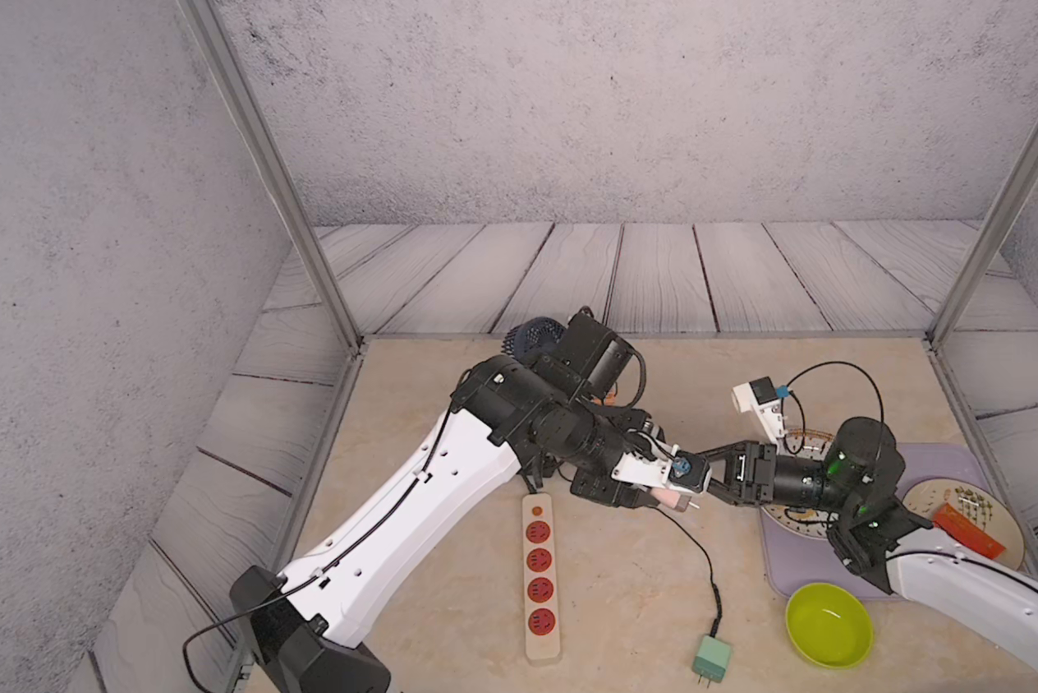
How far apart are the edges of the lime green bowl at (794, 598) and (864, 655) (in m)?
0.115
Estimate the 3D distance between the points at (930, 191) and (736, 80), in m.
0.394
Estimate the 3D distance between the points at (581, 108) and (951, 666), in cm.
94.2
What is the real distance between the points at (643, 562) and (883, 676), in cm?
35.4
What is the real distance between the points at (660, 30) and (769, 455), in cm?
60.0
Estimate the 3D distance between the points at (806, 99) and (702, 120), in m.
0.154
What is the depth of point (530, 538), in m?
0.930
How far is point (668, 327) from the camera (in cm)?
126.1
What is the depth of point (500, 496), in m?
1.002
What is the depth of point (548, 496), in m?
0.976
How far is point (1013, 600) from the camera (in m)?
0.501
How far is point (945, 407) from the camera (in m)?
1.122
